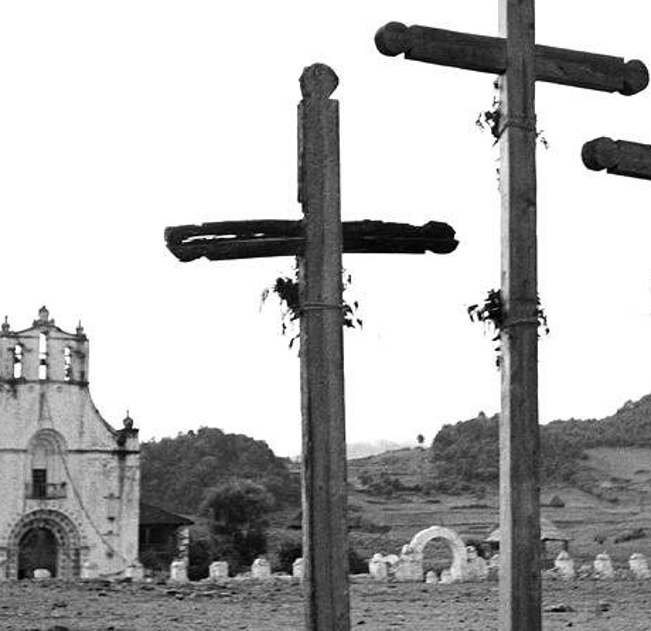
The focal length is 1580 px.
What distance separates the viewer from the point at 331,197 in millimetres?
9851

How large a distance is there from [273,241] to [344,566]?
6.75ft

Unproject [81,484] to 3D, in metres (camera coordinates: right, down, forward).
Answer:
(-7.63, 5.27, 49.52)

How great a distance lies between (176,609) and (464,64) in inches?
577

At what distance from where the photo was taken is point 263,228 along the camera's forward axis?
9899mm

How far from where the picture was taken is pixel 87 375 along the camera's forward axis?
5023 cm

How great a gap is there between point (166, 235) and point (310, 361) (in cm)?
123

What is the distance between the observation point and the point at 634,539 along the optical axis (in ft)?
215

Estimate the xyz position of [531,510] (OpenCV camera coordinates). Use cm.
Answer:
(126, 119, 970)

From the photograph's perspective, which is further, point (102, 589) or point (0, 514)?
point (0, 514)

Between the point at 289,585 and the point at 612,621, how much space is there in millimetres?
15298

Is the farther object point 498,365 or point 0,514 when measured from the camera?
point 0,514

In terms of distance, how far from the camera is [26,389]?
160 feet

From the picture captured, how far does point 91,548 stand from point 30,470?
3.12 meters

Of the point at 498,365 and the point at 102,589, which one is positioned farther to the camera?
the point at 102,589

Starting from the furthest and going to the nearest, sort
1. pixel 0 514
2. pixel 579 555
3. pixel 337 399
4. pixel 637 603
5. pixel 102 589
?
pixel 579 555 > pixel 0 514 > pixel 102 589 > pixel 637 603 > pixel 337 399

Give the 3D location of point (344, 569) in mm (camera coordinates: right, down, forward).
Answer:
(117, 1553, 9733)

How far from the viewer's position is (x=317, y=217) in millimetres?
9849

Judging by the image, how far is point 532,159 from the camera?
9989 millimetres

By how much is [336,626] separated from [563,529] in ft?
220

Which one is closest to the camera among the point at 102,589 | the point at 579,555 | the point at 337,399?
the point at 337,399

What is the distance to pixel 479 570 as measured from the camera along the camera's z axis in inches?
1606

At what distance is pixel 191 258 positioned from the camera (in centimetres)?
1003
